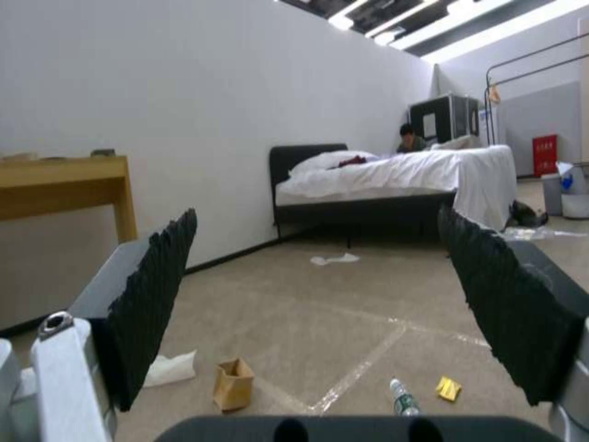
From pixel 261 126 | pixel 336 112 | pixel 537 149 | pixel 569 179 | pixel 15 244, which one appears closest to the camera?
pixel 15 244

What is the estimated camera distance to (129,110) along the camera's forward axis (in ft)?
7.793

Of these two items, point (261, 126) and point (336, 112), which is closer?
point (261, 126)

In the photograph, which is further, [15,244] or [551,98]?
[551,98]

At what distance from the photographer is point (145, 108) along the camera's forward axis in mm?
2462

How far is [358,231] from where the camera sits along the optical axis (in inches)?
132.42

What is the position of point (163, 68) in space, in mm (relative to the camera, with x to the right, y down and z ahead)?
(-1144, -1001, 2570)

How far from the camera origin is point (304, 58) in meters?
3.776

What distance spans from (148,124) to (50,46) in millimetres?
705

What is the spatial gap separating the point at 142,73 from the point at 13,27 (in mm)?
765

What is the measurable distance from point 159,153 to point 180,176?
22.6 centimetres

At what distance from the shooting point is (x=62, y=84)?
2.089 metres

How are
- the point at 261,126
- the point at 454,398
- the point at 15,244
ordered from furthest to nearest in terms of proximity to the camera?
the point at 261,126, the point at 15,244, the point at 454,398

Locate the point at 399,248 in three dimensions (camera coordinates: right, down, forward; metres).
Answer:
(0.839, 0.161, 2.397)

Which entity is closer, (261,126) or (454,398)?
(454,398)

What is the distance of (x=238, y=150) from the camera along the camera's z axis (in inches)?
120.64

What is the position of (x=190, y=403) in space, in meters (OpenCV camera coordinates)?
(-0.356, 0.462, 1.007)

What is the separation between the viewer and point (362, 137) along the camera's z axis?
4588 mm

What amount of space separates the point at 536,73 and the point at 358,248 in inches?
196.26

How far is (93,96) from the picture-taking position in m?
2.214

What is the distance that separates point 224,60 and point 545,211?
3211 millimetres

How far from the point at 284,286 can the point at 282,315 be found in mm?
438

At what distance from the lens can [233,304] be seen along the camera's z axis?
1.838 m
